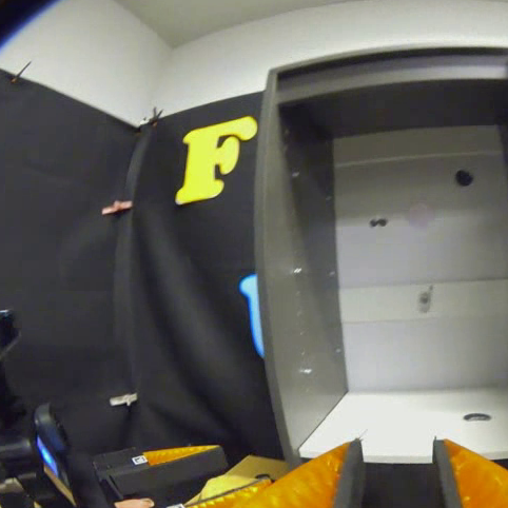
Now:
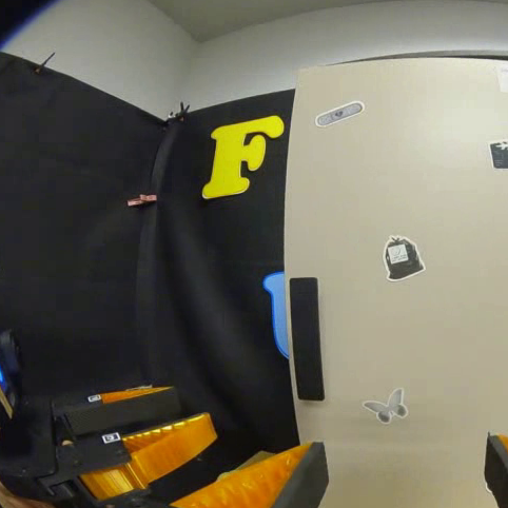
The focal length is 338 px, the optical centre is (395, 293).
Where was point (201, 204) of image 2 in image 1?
[175, 209]
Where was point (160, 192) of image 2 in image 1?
[135, 198]
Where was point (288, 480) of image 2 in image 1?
on the gripper
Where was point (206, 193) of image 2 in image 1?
[179, 198]
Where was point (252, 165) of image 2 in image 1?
[225, 168]
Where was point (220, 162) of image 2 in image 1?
[193, 166]
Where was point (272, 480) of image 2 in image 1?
on the gripper
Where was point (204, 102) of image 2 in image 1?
[177, 106]
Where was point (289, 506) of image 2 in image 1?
on the gripper
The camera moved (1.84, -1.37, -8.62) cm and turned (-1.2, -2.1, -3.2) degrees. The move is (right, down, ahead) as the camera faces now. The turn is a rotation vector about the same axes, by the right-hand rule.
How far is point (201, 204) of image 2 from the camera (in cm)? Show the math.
Match in image 1: (175, 209)
Lens distortion: too large to triangulate
Depth by eye ≈ 90.1 cm
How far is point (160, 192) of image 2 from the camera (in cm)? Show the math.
Match in image 1: (135, 198)
Lens distortion: too large to triangulate
Depth by eye ≈ 92.7 cm
